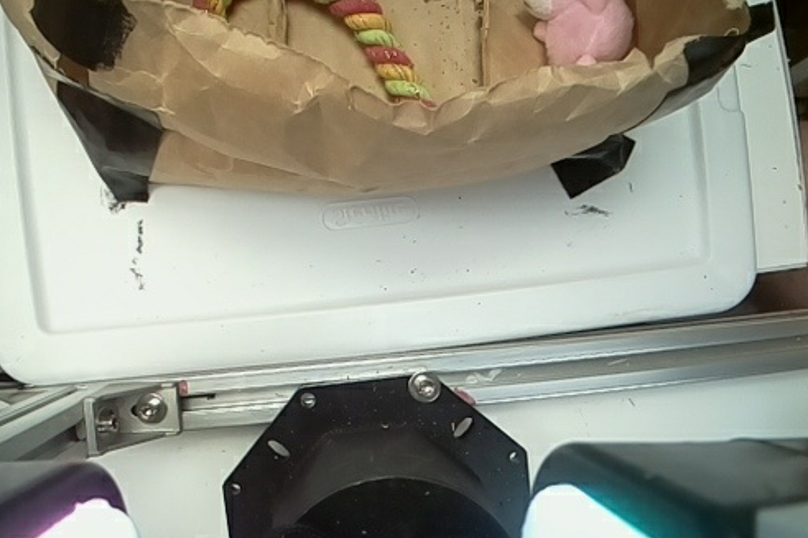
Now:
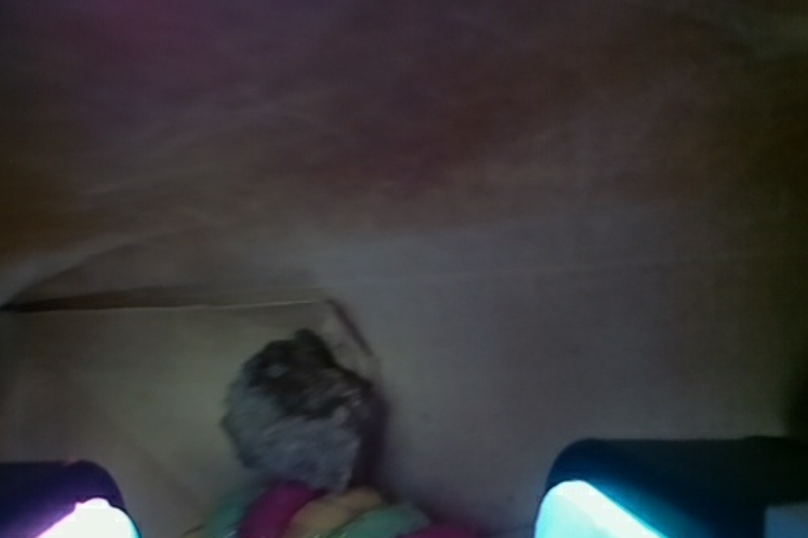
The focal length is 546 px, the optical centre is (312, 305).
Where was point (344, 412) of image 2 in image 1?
out of view
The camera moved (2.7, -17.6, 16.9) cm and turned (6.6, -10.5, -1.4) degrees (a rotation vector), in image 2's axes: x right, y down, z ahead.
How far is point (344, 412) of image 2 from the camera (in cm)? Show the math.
Match in image 1: out of view, so can't triangulate
Depth ≈ 10.1 cm
